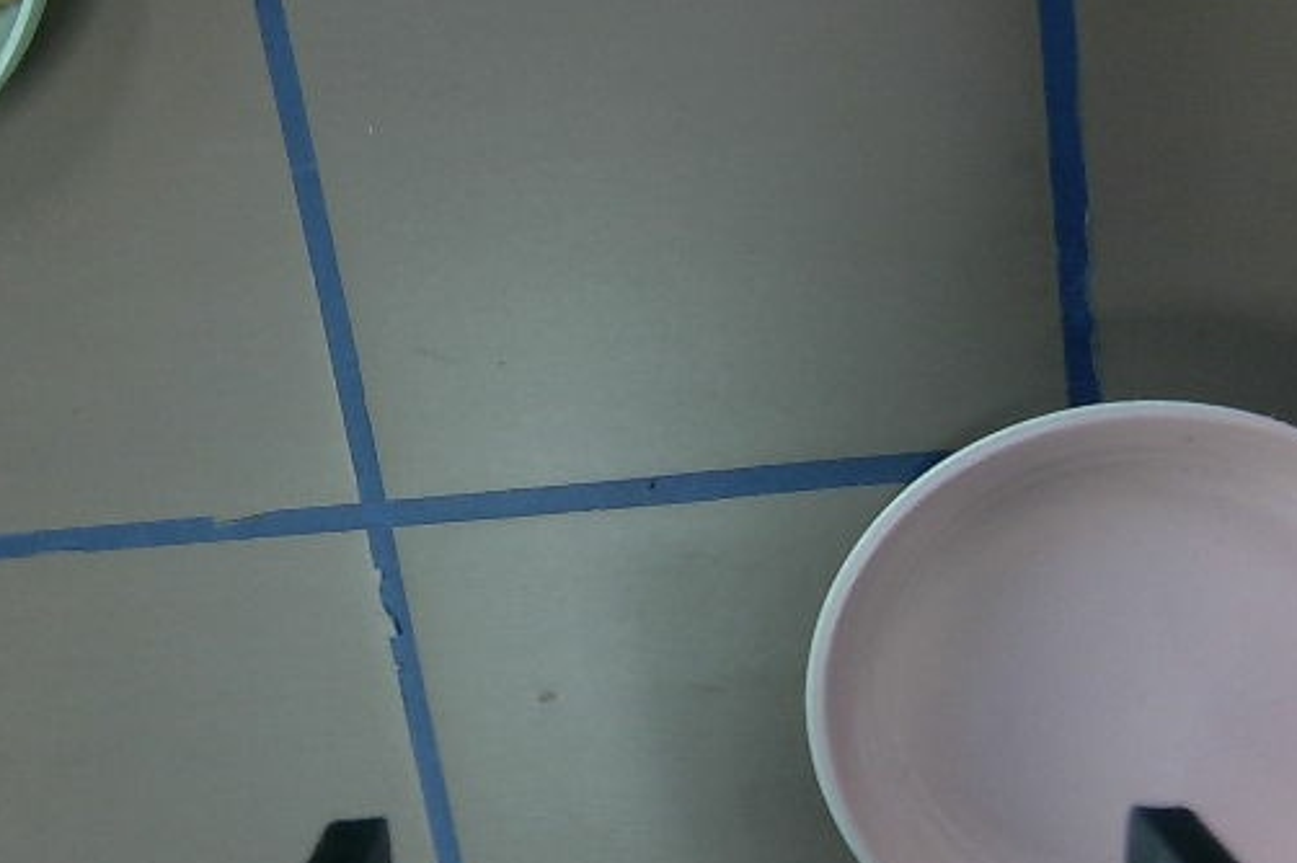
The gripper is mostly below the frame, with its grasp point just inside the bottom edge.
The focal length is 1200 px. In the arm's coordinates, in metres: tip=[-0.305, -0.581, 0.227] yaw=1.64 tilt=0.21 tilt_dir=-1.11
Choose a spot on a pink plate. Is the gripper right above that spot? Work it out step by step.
Pink plate: at (1143, 600)
Where the gripper would land: (841, 447)
Gap right in the image: about 0.094 m
Gap up in the image: about -0.046 m
Image right, in the arm's axes = (cos(yaw), sin(yaw)) = (cos(1.64), sin(1.64)) = (-0.069, 0.998)
Image up, in the arm's axes = (-sin(yaw), cos(yaw)) = (-0.998, -0.069)
Move = gap right * image right + gap up * image up = 0.094 * (-0.069, 0.998) + (-0.046) * (-0.998, -0.069) = (0.039, 0.097) m
New position = tip + move = (-0.305, -0.581) + (0.039, 0.097) = (-0.266, -0.484) m
Length of the move = sqrt(0.039^2 + 0.097^2) = 0.105 m
Lined up (within 0.02 m)? 0.105 >= 0.02, so no
